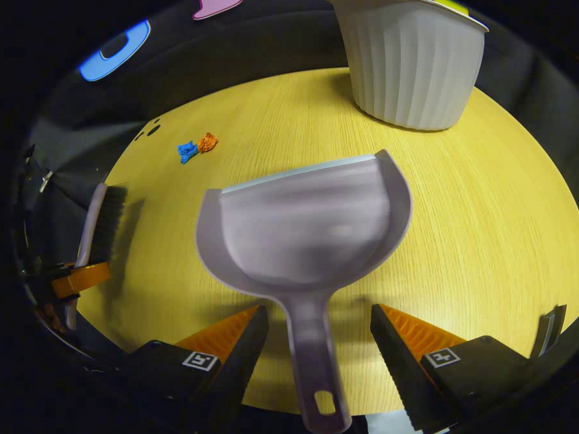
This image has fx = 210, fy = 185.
Point (x=347, y=227) sits deeper in the scene than point (x=180, y=353), by 112 mm.
Point (x=470, y=181) sits deeper in the scene than point (x=450, y=274), by 31 mm.
Point (x=232, y=100) sits deeper in the scene than point (x=333, y=306), by 251 mm.
